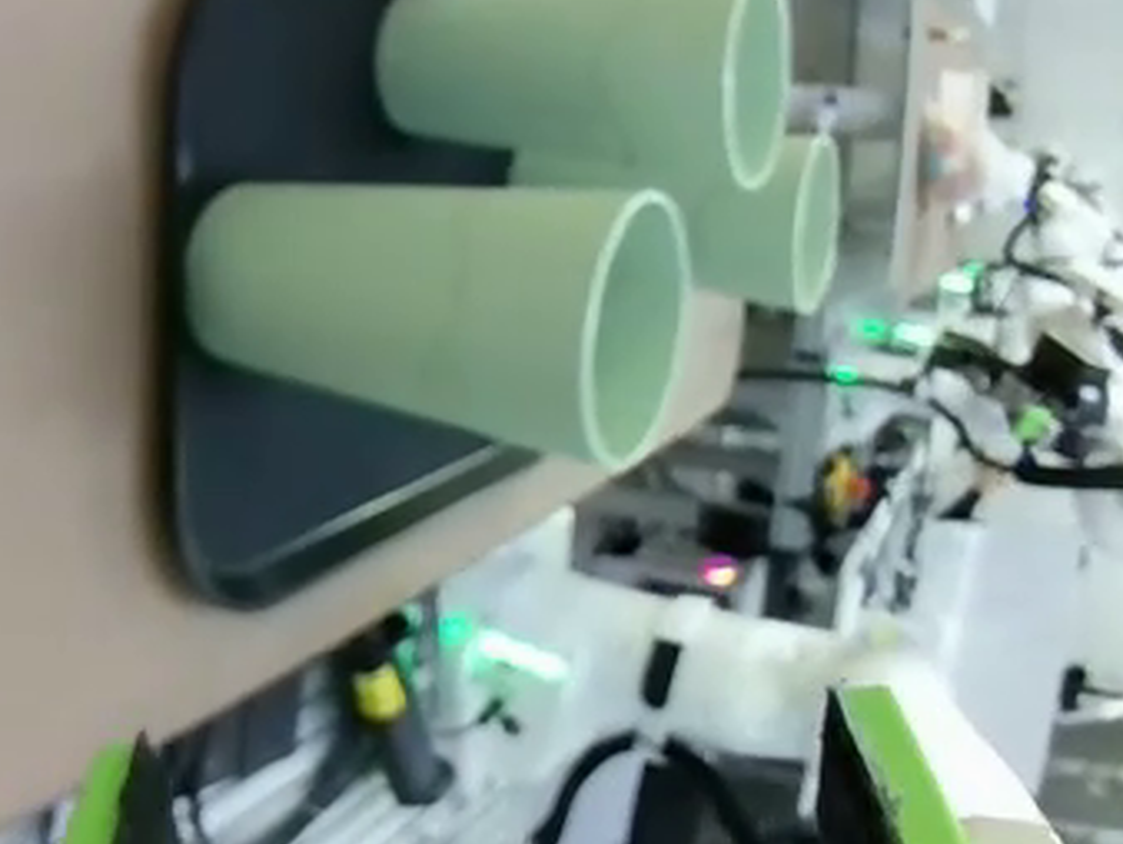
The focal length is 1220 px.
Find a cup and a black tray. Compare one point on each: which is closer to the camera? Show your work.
Cup: at (503, 314), depth ≈ 35.1 cm
Black tray: at (290, 480), depth ≈ 48.9 cm
Depths: 35.1 < 48.9
Closer: cup
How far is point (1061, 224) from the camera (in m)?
2.101
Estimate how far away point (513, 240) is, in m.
0.355
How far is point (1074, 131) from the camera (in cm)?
405.9
